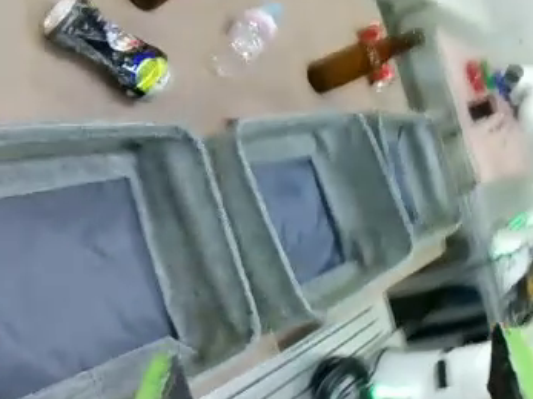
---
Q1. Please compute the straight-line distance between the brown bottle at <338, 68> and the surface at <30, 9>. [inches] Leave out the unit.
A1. 19.6

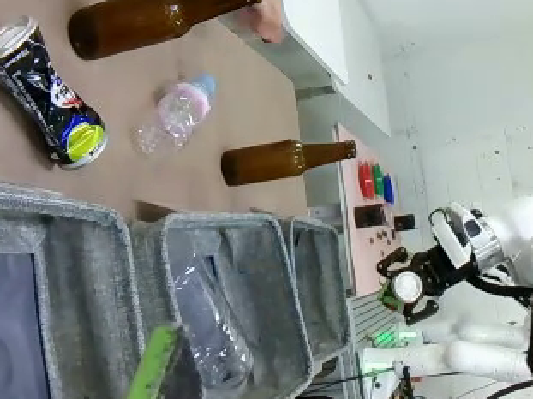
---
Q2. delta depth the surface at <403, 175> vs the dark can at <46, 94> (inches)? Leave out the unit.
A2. 125.7

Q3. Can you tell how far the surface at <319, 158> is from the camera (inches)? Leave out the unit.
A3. 34.6

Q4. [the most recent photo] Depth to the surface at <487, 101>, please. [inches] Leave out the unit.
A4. 137.1

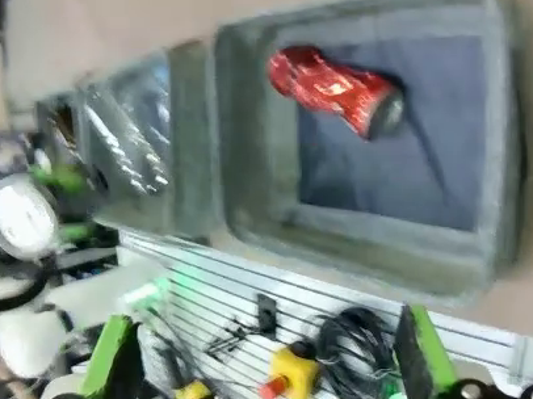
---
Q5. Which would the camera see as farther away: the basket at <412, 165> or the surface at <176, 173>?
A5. surface at <176, 173>

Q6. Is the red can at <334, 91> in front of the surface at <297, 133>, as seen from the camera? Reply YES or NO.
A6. YES

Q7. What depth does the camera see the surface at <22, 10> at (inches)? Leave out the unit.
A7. 122.7

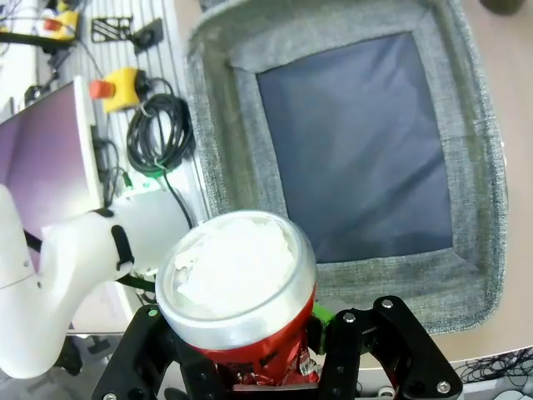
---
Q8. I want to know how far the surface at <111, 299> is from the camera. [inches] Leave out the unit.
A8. 23.8

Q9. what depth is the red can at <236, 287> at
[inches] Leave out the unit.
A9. 3.6

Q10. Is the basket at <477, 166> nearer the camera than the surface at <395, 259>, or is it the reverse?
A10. basket at <477, 166>

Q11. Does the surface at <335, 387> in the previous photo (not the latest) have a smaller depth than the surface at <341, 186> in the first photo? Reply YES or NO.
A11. YES

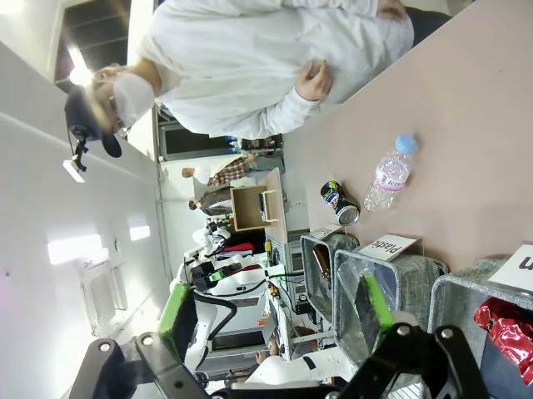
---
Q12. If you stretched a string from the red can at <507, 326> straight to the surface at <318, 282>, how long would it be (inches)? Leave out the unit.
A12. 29.8

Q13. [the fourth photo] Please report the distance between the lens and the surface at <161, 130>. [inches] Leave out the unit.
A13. 20.2

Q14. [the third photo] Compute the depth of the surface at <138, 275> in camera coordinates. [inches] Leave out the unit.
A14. 43.2

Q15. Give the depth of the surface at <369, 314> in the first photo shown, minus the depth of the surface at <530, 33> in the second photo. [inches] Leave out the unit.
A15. -89.2

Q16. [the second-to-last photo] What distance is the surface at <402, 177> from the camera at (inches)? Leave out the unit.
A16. 10.0

